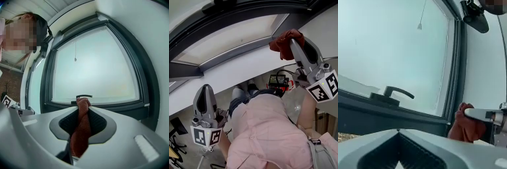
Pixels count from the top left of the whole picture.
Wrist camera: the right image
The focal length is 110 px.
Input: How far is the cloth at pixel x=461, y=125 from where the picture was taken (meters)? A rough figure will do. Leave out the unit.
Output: 0.32
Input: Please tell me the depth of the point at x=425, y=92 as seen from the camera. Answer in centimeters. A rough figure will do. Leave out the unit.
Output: 59
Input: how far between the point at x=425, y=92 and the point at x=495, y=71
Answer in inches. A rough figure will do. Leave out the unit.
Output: 18
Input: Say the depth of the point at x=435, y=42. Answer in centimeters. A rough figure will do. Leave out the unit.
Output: 66
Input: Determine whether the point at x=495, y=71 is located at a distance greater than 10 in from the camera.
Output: Yes
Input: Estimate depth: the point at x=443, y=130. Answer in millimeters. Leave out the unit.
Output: 631
